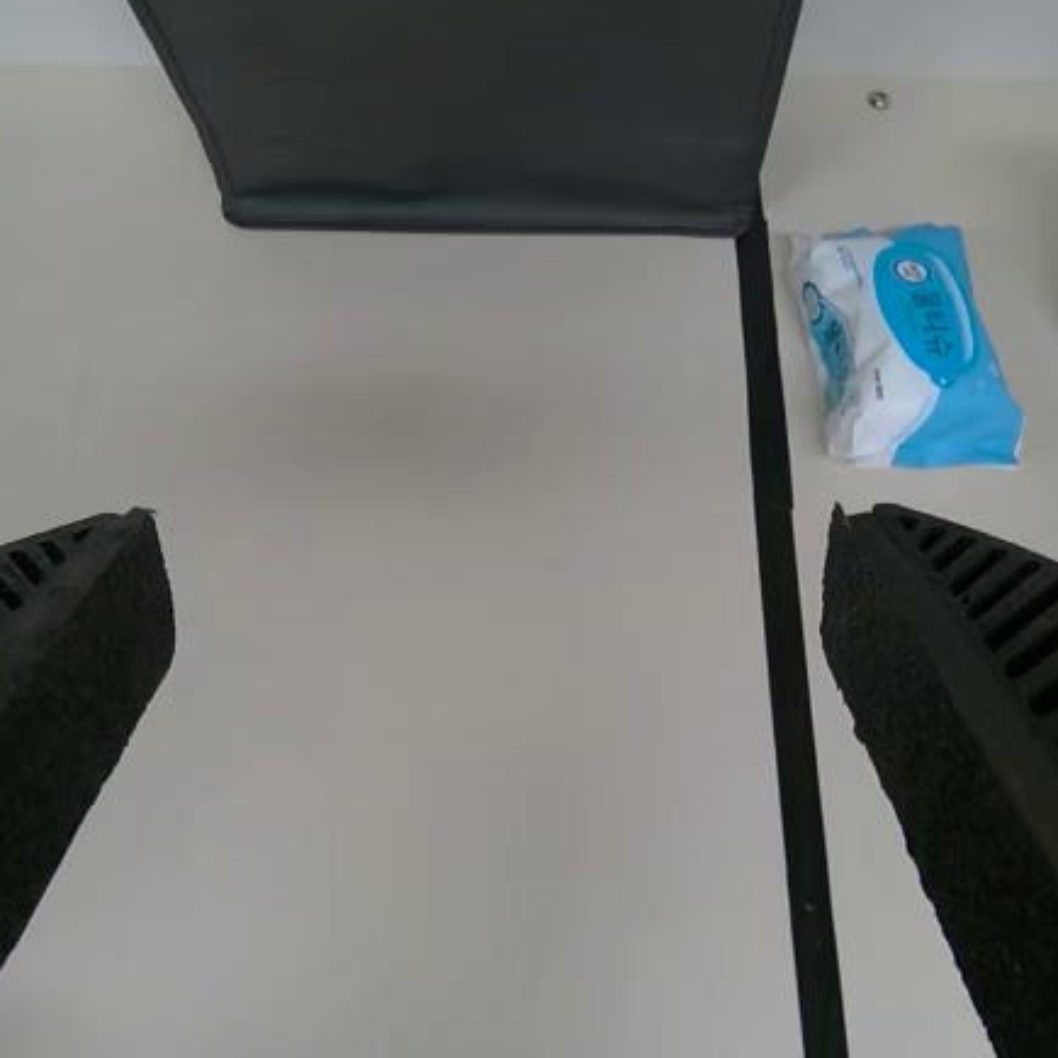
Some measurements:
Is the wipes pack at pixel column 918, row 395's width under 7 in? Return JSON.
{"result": true}

